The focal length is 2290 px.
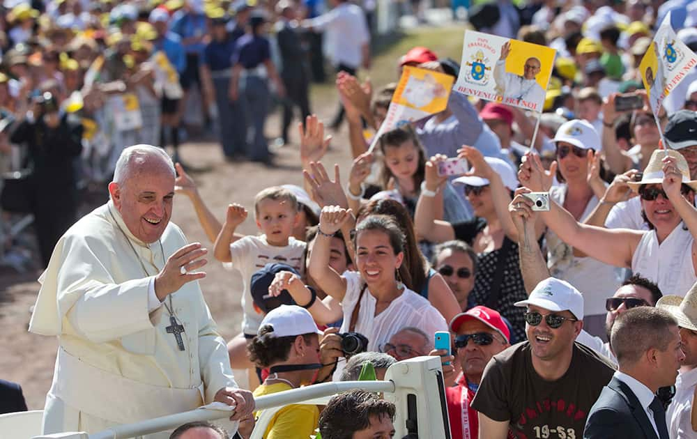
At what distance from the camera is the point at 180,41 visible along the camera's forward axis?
116 feet

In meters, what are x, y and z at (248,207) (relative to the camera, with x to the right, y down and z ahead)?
(-1.35, -0.16, 30.89)

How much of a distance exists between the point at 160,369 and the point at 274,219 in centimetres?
472

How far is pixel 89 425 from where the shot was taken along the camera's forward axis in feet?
30.5

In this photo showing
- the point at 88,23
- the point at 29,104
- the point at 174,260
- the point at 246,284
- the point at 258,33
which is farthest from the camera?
the point at 88,23

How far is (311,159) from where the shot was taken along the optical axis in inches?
614

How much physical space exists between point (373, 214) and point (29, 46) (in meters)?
21.3

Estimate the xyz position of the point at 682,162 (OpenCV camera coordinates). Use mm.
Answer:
(1728, -294, 11875)

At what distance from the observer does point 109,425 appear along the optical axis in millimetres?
9297

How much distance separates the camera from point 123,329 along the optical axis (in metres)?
8.73

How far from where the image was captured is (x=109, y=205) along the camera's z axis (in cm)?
972

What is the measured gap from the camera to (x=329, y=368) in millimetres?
11578

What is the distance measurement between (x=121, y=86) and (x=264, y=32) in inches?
124

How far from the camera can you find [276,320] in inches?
440

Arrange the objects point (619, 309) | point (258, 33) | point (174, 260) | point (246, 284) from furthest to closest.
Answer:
point (258, 33), point (246, 284), point (619, 309), point (174, 260)

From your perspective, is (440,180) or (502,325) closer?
(502,325)

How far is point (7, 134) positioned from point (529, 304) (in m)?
17.0

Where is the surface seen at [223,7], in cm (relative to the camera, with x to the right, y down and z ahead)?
(-198, -336, 3628)

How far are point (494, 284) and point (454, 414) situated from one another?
3272mm

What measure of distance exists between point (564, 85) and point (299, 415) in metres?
13.9

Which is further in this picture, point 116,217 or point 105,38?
point 105,38

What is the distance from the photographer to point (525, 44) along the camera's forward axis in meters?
13.6

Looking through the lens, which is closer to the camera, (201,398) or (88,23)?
(201,398)
